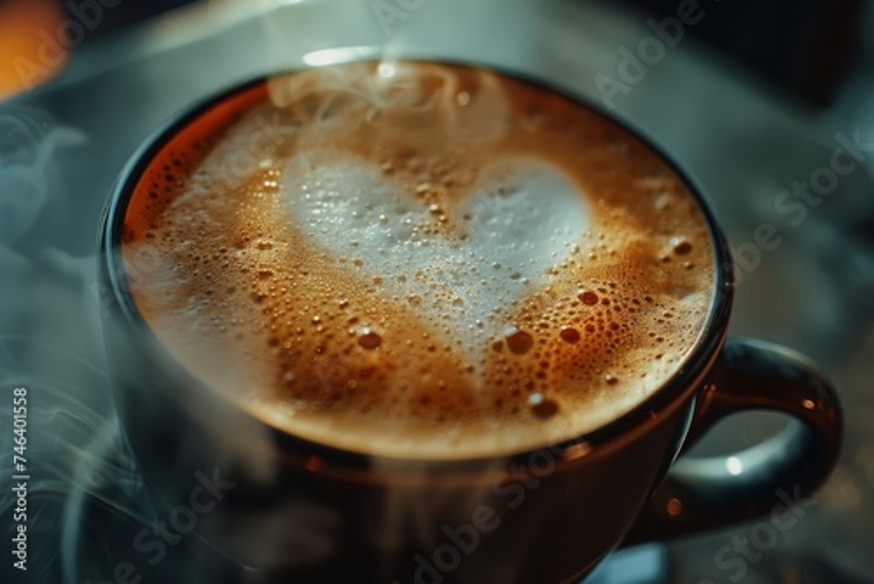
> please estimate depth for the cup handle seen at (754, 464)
around 24 cm
